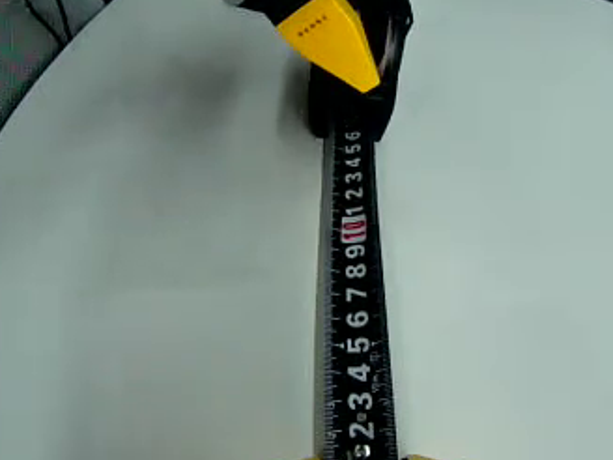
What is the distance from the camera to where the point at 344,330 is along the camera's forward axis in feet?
0.442

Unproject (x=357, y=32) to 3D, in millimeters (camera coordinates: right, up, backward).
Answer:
(18, 80, -145)

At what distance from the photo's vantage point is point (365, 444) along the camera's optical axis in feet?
0.346

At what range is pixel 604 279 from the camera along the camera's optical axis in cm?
15.3

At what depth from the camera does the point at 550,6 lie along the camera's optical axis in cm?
37.3

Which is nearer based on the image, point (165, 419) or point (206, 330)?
point (165, 419)

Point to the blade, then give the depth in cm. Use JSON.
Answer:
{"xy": [357, 316], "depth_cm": 13.7}

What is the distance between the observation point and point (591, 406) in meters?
0.119

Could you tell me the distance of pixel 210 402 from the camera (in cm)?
13.2

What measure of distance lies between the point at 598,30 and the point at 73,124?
0.557m

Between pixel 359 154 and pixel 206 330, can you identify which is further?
pixel 359 154

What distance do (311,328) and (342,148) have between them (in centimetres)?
8.7

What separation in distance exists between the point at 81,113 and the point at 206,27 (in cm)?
12.8

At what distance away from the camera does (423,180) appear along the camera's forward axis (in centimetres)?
18.9

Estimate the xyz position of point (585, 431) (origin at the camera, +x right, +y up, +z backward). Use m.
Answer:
(0.110, -0.079, -0.113)

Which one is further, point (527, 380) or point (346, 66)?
point (346, 66)

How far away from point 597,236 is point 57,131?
13.44 inches

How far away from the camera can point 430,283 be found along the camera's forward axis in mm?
156
